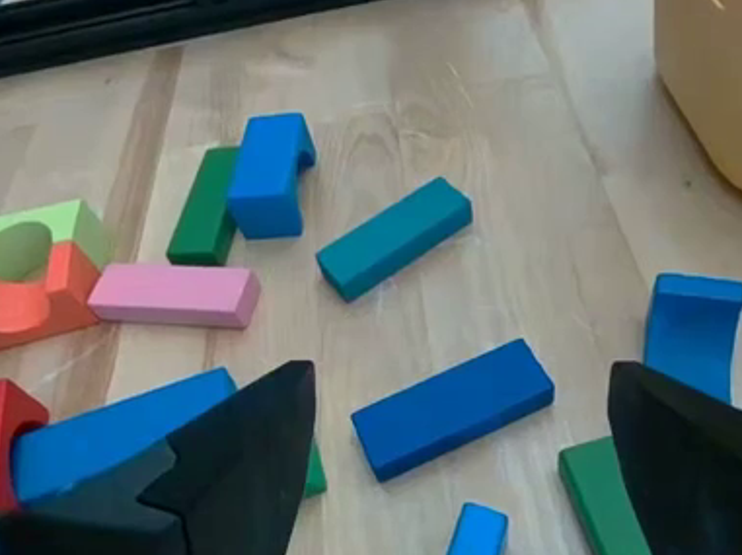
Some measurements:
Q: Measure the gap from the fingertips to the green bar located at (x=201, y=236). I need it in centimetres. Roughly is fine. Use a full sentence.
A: The straight-line distance between the gripper tips and the green bar located at (x=201, y=236) is 22 centimetres.
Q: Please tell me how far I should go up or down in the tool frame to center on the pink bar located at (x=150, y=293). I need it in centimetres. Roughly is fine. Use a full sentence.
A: In the gripper's own frame, the vertical correction needed to align with the pink bar located at (x=150, y=293) is 5 centimetres down.
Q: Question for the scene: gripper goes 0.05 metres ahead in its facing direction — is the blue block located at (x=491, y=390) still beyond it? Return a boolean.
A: True
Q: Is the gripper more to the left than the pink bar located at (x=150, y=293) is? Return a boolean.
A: False
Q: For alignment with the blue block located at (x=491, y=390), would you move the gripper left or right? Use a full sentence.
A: To reach the blue block located at (x=491, y=390), the hand has to go right.
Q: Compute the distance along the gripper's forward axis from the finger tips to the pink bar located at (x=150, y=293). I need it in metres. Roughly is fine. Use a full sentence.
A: The approach-axis offset between the TCP and the pink bar located at (x=150, y=293) is 0.17 metres.
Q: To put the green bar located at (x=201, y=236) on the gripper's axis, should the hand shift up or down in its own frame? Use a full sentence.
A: To aim directly at the green bar located at (x=201, y=236), the end effector must shift, in its own frame, down.
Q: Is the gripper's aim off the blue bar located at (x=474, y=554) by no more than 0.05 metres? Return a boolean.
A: False
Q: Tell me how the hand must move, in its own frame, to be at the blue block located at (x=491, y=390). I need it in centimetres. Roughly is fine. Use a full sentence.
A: Using the gripper's own axes, the move from the fingertips to the blue block located at (x=491, y=390) is 2 centimetres right, 7 centimetres down and 10 centimetres forward.
